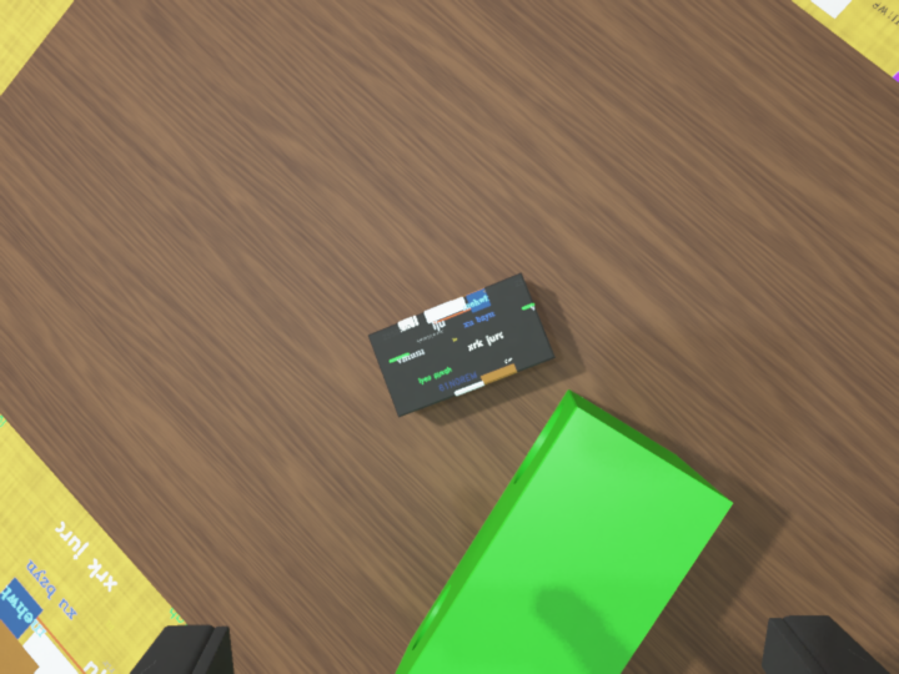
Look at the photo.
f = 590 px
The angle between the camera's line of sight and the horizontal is 80 degrees.
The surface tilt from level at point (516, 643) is 0 degrees.
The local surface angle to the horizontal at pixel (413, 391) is 0 degrees.
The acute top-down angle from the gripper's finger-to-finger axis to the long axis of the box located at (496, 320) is 21 degrees.
